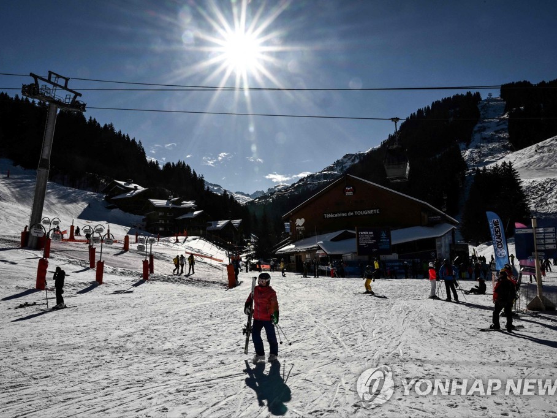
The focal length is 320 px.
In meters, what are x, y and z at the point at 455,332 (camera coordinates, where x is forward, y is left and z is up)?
(7.89, -4.24, -2.97)

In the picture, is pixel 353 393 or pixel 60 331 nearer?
pixel 353 393

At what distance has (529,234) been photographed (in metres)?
15.8

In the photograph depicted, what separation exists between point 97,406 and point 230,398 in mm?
1647

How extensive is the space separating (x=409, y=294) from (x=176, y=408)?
46.2ft

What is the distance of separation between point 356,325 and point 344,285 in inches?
471

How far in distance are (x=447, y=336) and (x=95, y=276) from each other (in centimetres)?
1649

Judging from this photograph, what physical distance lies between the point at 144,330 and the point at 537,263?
39.5 feet

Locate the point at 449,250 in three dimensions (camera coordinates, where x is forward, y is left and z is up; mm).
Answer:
(39005, -20231, -5000)

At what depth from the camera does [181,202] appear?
66.9 metres

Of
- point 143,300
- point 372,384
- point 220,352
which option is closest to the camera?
point 372,384

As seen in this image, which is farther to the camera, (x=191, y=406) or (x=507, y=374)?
(x=507, y=374)

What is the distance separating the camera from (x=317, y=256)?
35.6 meters

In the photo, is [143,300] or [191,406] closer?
[191,406]

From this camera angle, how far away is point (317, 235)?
1754 inches

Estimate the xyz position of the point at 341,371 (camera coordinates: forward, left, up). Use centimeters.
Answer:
(520, -100, -260)

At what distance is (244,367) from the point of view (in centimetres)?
546

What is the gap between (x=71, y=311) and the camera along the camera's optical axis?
10255 mm

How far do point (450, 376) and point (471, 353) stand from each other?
149cm

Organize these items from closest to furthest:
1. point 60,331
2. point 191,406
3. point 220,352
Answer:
1. point 191,406
2. point 220,352
3. point 60,331

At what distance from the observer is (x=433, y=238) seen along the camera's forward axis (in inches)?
1399

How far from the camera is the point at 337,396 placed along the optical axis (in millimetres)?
4258

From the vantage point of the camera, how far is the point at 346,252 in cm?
3420
